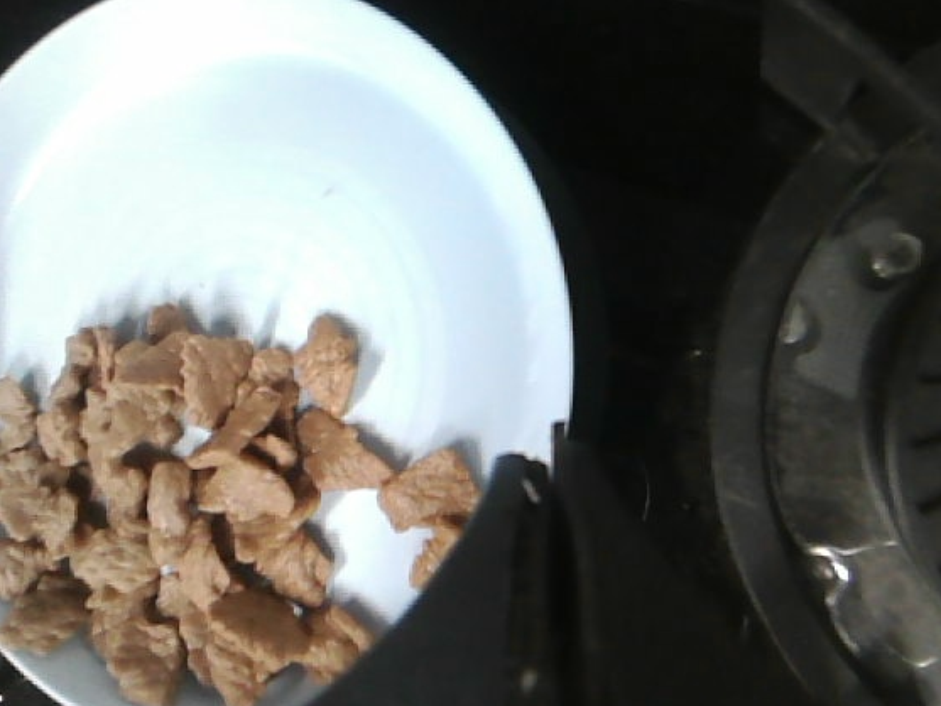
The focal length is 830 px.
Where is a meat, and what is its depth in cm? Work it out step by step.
Position in the image: (325, 362)
Edge pixels: (325, 316), (325, 409)
Apparent span = 409 - 316 = 93 px
Actual span ≈ 2.3 cm
Depth = focal length × actual span / apparent span = 830 × 2.3 / 93 = 20.5 cm
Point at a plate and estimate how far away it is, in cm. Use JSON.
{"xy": [239, 146], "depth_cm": 22.0}
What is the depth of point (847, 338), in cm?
17.5
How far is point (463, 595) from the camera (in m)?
0.078
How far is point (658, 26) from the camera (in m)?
0.197
